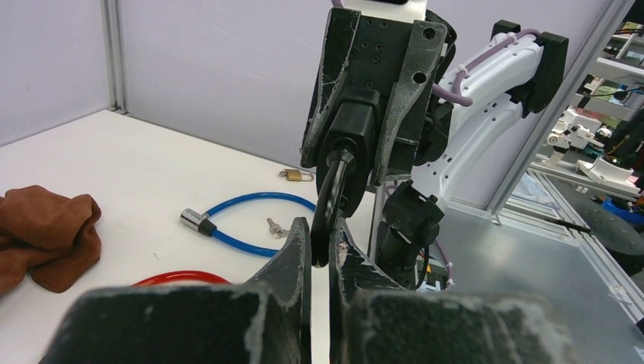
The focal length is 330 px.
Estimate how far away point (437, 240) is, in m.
0.67
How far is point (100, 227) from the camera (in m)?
0.50
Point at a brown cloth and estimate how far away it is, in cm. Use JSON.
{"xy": [50, 242], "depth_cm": 39.8}
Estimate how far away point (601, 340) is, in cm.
54.3
